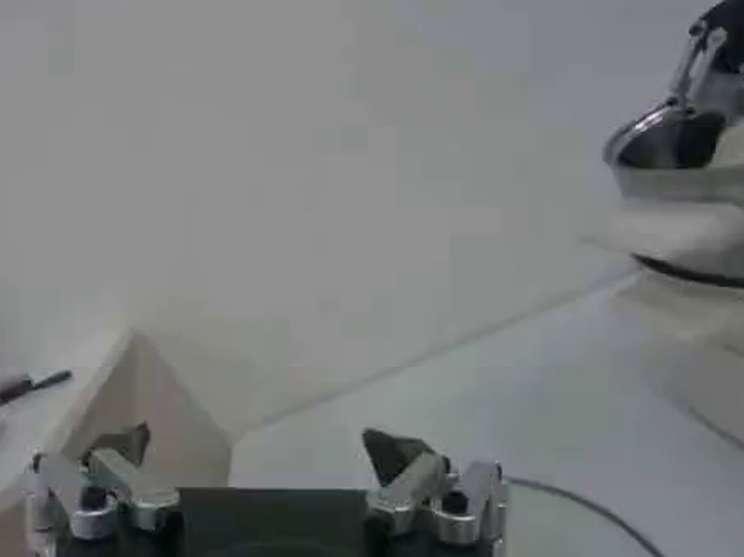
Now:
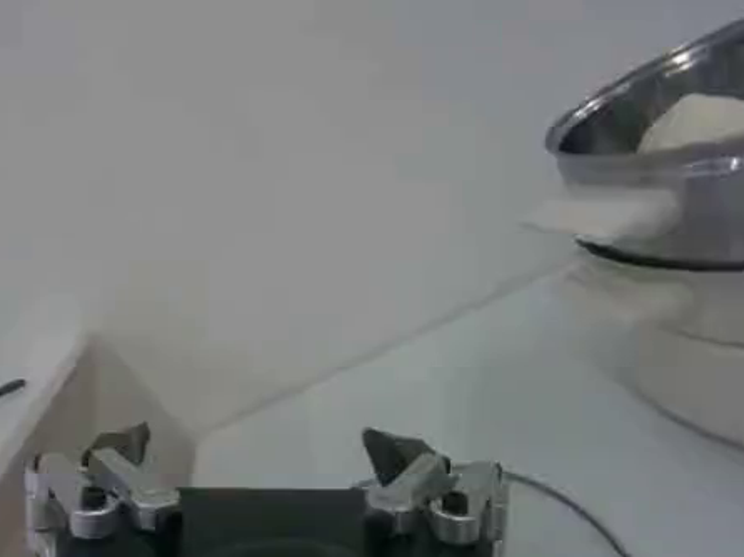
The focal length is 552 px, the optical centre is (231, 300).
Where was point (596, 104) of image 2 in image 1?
[658, 116]
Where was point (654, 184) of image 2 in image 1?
[720, 200]
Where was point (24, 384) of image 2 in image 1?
[70, 376]
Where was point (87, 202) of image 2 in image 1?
[136, 202]
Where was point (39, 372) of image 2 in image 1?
[84, 365]
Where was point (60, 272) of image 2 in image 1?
[107, 269]
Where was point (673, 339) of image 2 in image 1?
[733, 358]
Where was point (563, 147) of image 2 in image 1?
[622, 159]
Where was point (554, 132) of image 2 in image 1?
[613, 142]
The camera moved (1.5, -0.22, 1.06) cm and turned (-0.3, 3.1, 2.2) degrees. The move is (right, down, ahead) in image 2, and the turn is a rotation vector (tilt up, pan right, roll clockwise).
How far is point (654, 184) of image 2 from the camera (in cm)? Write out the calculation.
Same point in image 1: (720, 200)
Lens distortion: small
Corrected for the turn = (720, 200) rotated by (0.3, -3.1, -2.2) degrees = (666, 184)
Disparity in x = 666 - 654 = 12 px
Pixels from centre = 666 - 231 = 435 px
Depth = (focal length * move right - pixels from centre * move ahead) / disparity = (552 * 1.5 - 435 * 1.06) / 12 = (828 - 461.1) / 12 = 366.9 / 12 = 30.6 cm
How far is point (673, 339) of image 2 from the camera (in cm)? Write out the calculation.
Same point in image 1: (733, 358)
Lens distortion: small
Corrected for the turn = (733, 358) rotated by (0.3, -3.1, -2.2) degrees = (682, 335)
Disparity in x = 682 - 673 = 9 px, too small to triangulate
Estimated depth: about 35.9 cm
